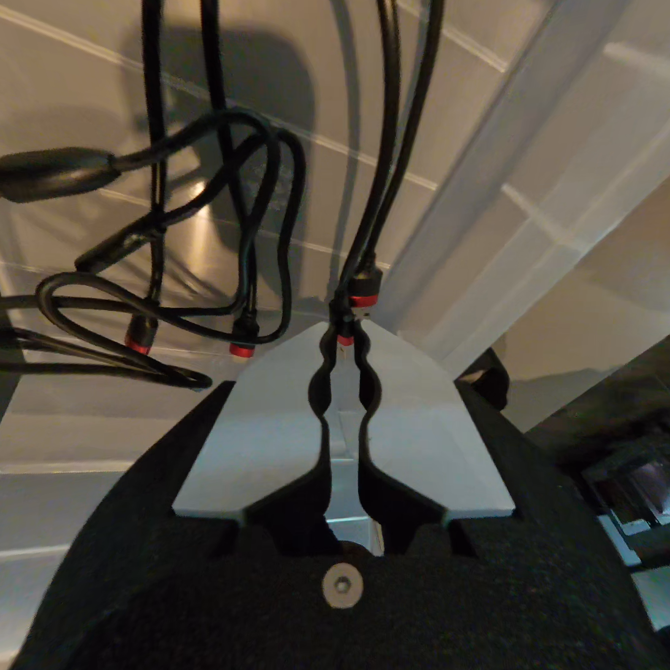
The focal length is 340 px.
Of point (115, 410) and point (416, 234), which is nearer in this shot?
point (416, 234)

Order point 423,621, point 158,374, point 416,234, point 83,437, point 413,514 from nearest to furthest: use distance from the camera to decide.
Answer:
point 423,621 → point 413,514 → point 158,374 → point 416,234 → point 83,437

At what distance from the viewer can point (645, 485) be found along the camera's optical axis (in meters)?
2.61

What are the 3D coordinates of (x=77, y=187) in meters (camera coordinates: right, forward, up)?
(-0.060, 0.085, 0.034)

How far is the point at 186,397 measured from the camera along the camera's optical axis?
18.3 cm

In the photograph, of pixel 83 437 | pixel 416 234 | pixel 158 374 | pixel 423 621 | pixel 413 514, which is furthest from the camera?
pixel 83 437

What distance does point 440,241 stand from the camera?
12.3 centimetres

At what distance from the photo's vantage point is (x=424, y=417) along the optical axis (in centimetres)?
8.1

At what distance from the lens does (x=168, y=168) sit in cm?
10.4

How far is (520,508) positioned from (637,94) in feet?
0.28

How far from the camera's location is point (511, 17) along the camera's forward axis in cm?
9.1

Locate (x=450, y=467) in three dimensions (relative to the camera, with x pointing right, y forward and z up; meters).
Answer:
(0.024, 0.068, -0.028)

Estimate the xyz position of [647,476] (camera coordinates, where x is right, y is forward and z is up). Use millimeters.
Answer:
(2574, 2629, -1171)

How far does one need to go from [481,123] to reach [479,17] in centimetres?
2.5

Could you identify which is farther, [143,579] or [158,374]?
[158,374]

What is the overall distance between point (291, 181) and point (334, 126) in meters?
0.02

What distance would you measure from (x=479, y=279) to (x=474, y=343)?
0.069 feet

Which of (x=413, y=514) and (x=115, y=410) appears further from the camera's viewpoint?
(x=115, y=410)

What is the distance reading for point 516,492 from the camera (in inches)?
2.46

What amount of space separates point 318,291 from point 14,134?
9.8cm

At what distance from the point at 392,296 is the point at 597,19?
0.315 feet

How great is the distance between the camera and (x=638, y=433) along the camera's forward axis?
2.63m

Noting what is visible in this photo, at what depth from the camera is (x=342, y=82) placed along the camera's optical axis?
3.78 inches
